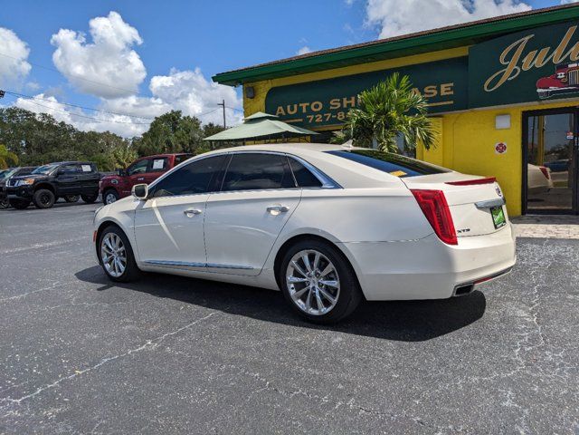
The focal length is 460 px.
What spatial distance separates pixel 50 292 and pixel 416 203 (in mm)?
4135

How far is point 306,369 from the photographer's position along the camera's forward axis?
305cm

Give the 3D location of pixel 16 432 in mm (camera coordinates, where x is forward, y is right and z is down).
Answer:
(2430, -1443, 1137)

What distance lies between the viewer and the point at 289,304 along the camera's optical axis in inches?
155

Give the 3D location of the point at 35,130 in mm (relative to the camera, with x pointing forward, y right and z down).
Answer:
(77438, -42792, -14722)

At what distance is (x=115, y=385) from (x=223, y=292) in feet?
6.83

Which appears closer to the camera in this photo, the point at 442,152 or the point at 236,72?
the point at 442,152

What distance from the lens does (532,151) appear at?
32.4 ft

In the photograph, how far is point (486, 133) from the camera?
1023 cm

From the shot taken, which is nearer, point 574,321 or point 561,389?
point 561,389

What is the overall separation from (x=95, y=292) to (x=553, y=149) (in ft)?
30.3

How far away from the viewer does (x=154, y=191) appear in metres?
5.11

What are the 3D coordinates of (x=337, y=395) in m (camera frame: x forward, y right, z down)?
(2.70, 0.28, 1.05)

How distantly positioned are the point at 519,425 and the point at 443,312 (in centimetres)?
170

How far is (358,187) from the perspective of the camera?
3621 millimetres

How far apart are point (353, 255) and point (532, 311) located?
1.79m

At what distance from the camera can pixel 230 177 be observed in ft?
14.6

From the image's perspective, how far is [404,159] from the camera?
4.40 meters

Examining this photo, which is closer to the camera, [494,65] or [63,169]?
[494,65]

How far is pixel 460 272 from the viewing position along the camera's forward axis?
10.8ft

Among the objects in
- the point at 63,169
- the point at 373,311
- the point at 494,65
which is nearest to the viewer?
the point at 373,311

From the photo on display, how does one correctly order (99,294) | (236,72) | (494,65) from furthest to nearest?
(236,72)
(494,65)
(99,294)

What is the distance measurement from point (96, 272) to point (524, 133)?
8832 mm
